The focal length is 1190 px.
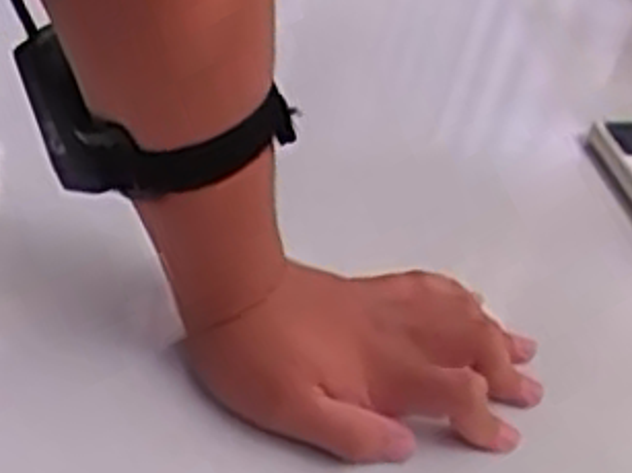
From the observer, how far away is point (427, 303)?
0.540 m

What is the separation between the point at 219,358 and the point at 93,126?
11.4cm

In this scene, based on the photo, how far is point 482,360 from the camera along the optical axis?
20.60 inches

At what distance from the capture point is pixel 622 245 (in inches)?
62.26

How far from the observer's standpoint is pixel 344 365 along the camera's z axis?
0.487m

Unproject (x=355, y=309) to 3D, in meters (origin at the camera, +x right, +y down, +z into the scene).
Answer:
(0.017, 0.032, 0.518)

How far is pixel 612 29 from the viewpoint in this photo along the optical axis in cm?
142.1

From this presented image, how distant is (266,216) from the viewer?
1.639 feet

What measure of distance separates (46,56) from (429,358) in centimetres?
20.2

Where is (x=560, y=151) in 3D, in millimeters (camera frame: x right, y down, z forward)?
(342, -119, 1720)

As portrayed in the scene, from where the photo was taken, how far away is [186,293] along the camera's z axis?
19.66 inches

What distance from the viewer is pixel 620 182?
69.2 centimetres

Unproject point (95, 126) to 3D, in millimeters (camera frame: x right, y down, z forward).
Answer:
(-85, -42, 450)

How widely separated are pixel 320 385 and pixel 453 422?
0.200ft

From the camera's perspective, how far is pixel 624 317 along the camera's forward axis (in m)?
1.575

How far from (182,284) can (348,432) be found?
9.4 centimetres
